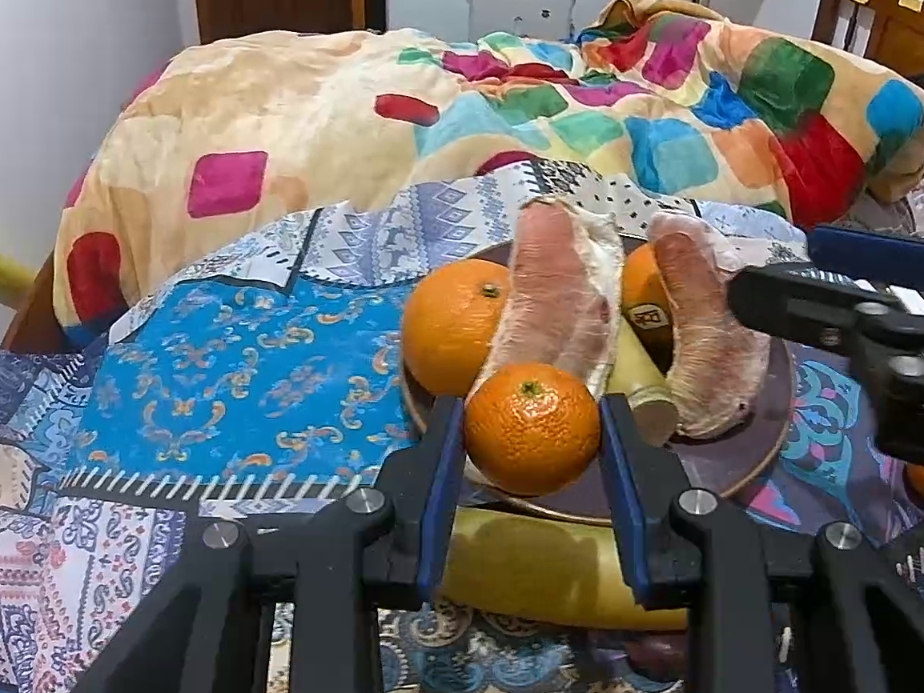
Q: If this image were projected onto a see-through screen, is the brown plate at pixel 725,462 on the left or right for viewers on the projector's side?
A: right
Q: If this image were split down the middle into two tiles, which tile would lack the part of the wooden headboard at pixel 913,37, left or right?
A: left
